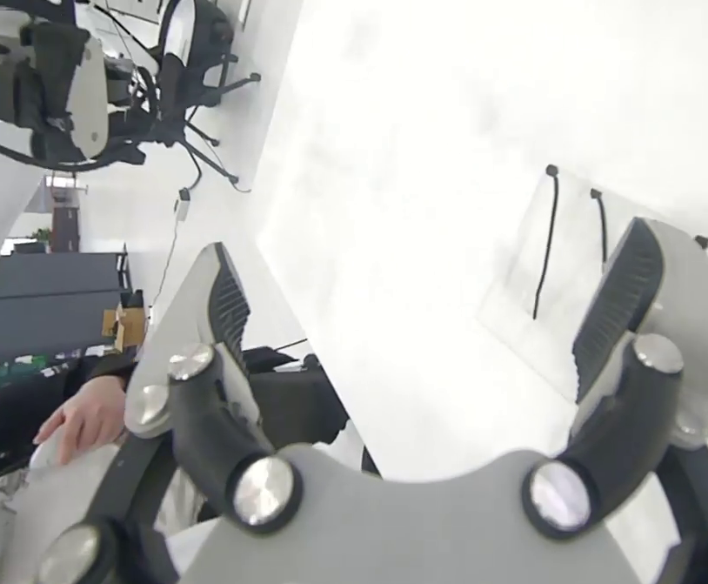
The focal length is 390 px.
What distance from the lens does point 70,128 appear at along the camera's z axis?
0.652 feet

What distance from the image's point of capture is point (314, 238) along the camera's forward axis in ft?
1.402

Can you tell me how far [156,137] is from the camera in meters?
2.305

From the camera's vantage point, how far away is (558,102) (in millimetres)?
192

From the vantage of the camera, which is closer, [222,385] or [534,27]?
[222,385]

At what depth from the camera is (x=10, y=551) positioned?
31.48 inches

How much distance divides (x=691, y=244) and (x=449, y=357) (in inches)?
8.41

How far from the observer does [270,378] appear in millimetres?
882

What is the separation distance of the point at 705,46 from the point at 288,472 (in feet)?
0.742

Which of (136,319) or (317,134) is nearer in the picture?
(317,134)

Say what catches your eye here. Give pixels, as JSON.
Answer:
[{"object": "clear sheet", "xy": [512, 300]}]

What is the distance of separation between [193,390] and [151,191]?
4.966 m

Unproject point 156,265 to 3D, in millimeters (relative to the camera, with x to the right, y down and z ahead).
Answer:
(-1966, -346, 4355)

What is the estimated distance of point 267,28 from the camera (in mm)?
2070

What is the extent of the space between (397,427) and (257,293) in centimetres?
214.2

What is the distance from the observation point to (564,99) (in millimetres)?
189

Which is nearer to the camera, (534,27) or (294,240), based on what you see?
(534,27)

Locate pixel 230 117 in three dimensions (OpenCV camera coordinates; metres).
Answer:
(-0.815, -1.195, 2.579)
